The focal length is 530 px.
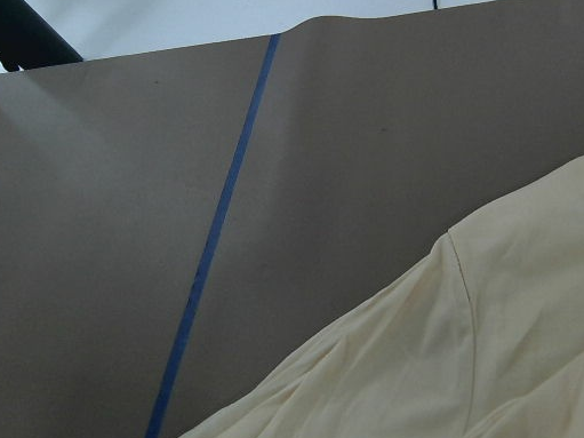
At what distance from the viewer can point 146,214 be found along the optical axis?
0.443 m

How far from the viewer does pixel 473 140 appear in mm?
349

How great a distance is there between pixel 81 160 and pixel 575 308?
43.7cm

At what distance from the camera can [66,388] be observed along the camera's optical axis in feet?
1.288

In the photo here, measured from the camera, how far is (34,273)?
464 millimetres

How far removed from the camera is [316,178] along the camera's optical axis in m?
0.389

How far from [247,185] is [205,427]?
0.575ft

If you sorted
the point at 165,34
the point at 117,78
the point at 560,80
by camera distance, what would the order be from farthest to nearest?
the point at 165,34 → the point at 117,78 → the point at 560,80

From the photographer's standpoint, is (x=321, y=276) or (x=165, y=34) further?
(x=165, y=34)

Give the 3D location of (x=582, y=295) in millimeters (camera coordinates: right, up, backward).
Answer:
(152, -40, -273)

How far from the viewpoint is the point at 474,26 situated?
0.394 m

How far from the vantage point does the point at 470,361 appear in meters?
0.281

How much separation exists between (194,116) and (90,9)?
1.725 feet

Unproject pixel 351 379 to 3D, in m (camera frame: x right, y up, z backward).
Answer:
(0.034, -0.090, -0.301)

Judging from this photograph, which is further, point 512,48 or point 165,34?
point 165,34

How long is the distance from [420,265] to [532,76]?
6.45 inches

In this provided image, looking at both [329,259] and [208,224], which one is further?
[208,224]

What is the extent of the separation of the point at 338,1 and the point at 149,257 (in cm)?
40.1

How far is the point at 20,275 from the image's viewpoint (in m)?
0.471

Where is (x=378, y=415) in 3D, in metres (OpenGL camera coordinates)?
(0.047, -0.106, -0.290)

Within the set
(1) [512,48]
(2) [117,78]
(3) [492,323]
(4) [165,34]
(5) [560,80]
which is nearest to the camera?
(3) [492,323]

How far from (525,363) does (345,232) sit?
0.137 meters

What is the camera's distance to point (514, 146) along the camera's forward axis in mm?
335
